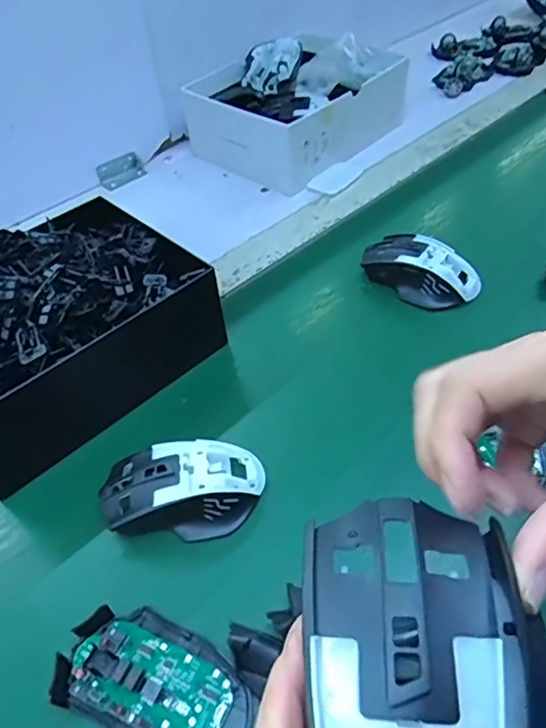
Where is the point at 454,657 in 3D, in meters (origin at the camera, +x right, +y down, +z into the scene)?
(0.049, 0.080, 0.153)

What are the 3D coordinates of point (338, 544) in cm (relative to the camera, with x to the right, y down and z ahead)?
(2.1, 5.8, 18.2)

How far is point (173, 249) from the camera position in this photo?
0.479 meters

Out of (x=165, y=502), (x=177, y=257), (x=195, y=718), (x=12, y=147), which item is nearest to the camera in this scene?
(x=195, y=718)

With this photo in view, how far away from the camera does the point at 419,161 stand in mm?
706

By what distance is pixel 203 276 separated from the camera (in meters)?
0.462

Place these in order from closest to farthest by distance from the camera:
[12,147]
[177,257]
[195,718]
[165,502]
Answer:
[195,718] → [165,502] → [177,257] → [12,147]

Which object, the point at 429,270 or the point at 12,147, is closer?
the point at 429,270

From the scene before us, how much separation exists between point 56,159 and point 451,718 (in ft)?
2.330

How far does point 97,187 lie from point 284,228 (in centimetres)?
26.9

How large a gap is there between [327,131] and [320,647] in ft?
2.086

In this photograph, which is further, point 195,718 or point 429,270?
point 429,270

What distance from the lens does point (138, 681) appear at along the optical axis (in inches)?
12.78

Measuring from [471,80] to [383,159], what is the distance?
0.273 m

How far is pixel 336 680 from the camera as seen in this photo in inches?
6.03

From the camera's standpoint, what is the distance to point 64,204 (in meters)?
0.709

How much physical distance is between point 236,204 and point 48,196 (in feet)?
0.761

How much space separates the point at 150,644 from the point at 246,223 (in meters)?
0.466

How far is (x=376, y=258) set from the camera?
549mm

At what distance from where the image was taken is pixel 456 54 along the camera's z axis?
0.939 meters

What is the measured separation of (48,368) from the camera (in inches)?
15.82

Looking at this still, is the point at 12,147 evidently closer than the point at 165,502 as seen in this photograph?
No

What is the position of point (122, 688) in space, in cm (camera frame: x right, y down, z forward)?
(-8.6, 18.6, 32.2)
